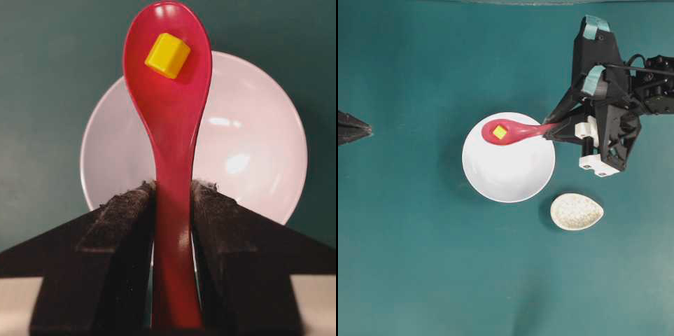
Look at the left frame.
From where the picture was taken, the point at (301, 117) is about 14.2 in away.
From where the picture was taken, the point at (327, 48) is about 14.5 in away.
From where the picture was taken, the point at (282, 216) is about 11.4 in away.
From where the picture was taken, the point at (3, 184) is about 15.6 in away.
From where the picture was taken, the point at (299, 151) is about 11.6 in away.
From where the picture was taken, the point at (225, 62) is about 12.8 in away.
